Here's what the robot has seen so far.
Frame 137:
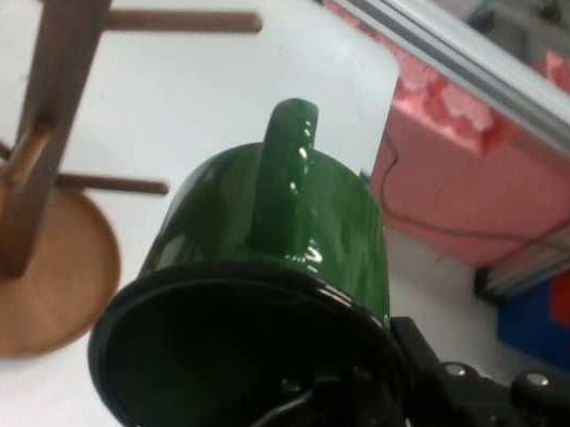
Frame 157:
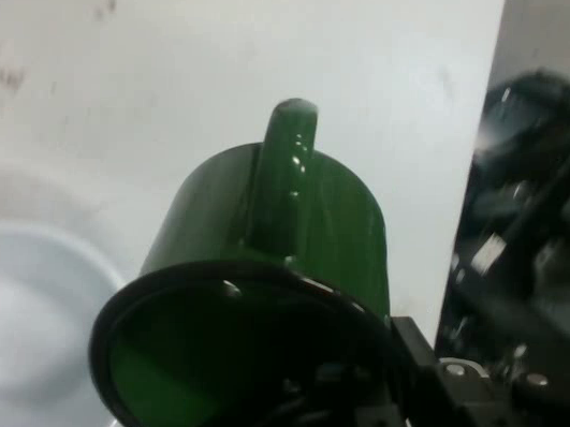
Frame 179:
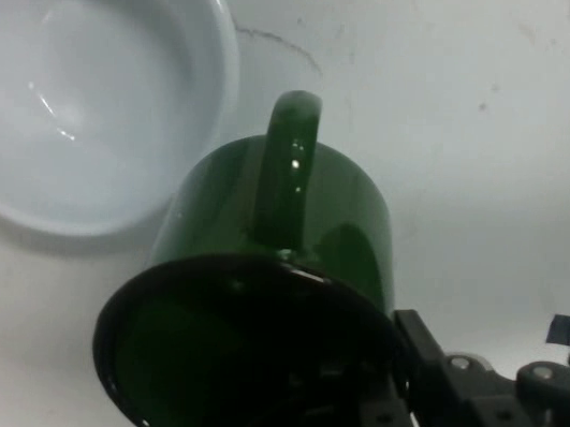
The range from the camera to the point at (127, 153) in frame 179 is 35.5 cm.
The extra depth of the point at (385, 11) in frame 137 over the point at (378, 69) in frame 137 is 19.9 cm.
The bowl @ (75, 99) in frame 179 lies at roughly 35.0 cm from the camera.
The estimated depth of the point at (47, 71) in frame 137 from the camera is 27.4 cm.
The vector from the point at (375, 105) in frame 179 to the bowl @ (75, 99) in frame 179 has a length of 15.9 cm.
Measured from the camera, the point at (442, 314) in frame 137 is 143.3 cm away.
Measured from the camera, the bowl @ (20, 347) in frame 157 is 42.3 cm away.
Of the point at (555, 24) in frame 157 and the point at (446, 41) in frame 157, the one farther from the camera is the point at (555, 24) in frame 157.
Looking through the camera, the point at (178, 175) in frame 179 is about 34.9 cm away.
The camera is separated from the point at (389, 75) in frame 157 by 49.8 cm.
